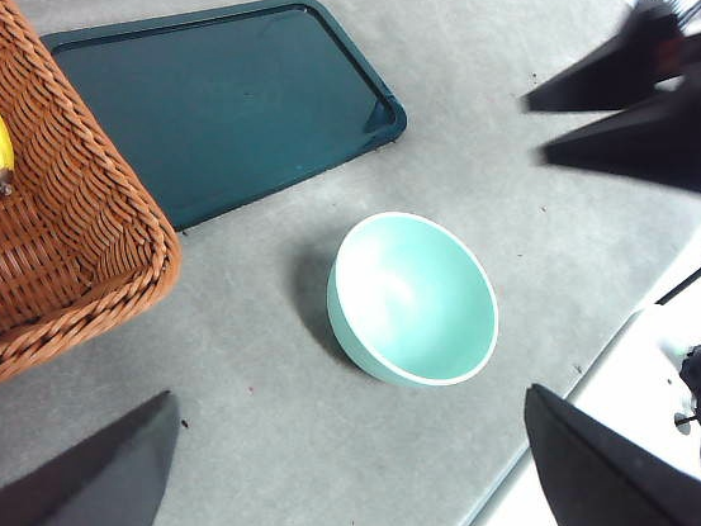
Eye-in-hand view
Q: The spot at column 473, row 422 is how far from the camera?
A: about 16.1 inches
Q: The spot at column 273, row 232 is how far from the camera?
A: about 16.0 inches
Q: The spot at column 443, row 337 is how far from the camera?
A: about 16.2 inches
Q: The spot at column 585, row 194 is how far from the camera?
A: about 23.8 inches
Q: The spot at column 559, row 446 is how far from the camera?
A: about 4.0 inches
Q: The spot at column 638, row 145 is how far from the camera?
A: about 9.0 inches
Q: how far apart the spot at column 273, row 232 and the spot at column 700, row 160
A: about 10.5 inches
